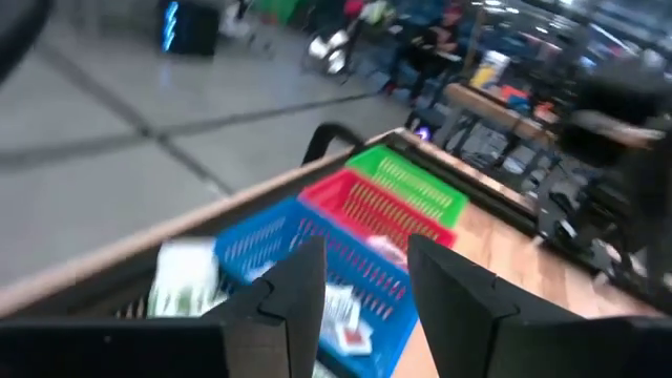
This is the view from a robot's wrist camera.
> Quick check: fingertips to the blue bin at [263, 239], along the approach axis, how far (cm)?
Approximately 17.4cm
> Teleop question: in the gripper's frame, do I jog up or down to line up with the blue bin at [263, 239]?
Down
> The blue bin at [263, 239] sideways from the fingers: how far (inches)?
Left: 3.1in
